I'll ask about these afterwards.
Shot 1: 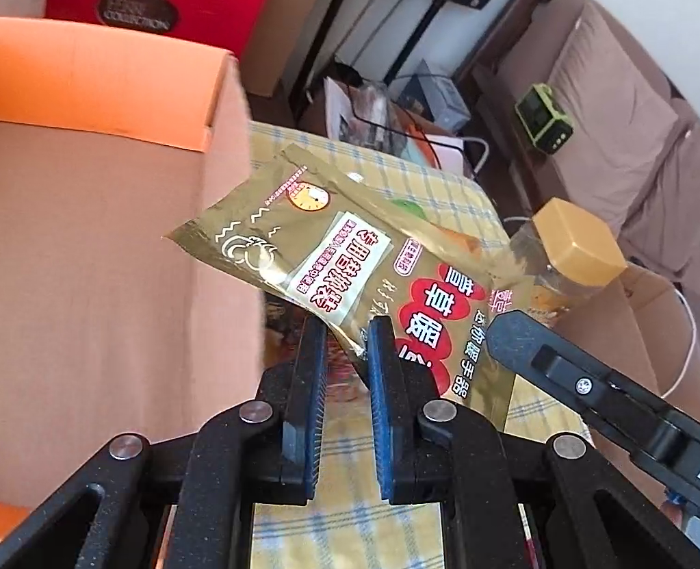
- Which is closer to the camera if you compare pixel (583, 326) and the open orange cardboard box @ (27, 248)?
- The open orange cardboard box @ (27, 248)
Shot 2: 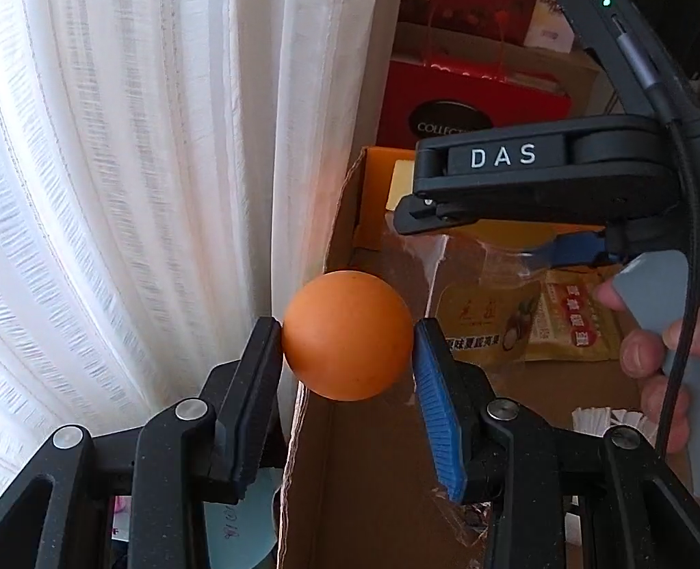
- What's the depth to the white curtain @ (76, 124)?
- About 14.0 cm
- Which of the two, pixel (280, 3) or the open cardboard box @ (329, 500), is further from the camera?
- The open cardboard box @ (329, 500)
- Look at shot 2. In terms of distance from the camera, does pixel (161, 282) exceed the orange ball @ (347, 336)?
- Yes
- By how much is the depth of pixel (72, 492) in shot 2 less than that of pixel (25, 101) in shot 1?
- 16.6 cm
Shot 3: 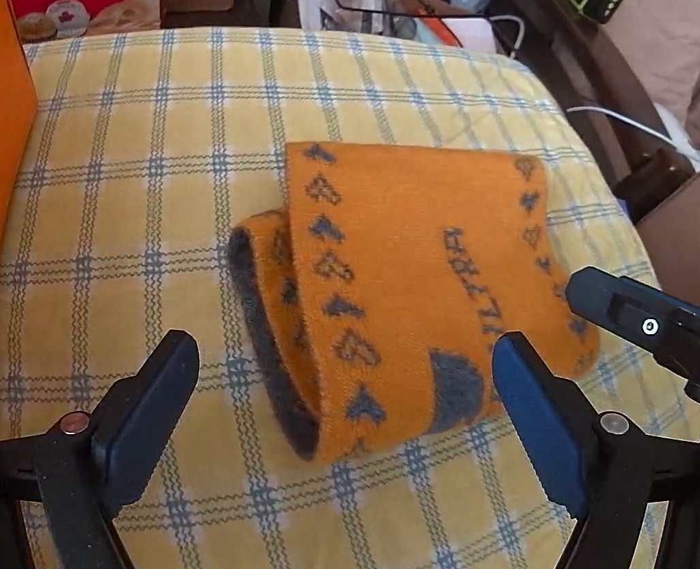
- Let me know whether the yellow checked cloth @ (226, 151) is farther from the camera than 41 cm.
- No
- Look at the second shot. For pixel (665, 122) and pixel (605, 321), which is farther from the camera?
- Pixel (605, 321)
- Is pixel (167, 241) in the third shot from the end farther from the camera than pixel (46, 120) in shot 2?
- Yes
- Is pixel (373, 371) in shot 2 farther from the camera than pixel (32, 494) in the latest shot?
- Yes
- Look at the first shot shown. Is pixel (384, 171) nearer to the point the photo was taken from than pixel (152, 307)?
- No
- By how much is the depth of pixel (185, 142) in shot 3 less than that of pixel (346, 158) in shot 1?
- 24.0 cm
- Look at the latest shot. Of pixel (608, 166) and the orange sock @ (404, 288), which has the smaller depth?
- The orange sock @ (404, 288)
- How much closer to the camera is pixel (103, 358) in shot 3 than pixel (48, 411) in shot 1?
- 4.6 cm
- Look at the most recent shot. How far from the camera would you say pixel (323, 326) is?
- About 12.1 cm
